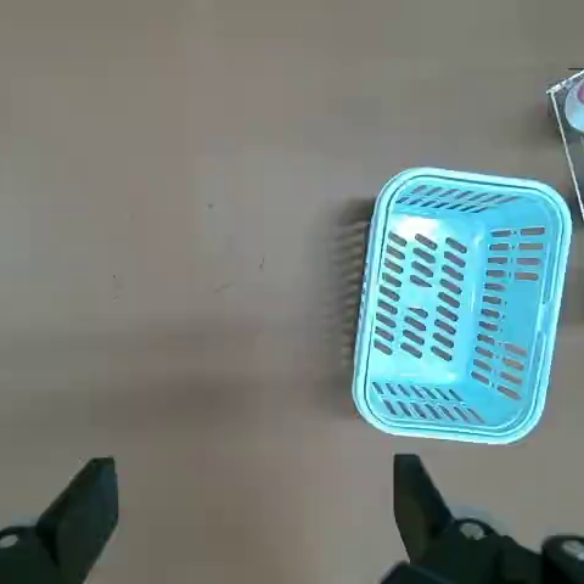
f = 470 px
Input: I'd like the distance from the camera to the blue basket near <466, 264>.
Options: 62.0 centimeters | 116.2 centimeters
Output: 62.0 centimeters
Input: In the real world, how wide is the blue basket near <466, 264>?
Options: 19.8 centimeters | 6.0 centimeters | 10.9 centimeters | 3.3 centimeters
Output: 19.8 centimeters
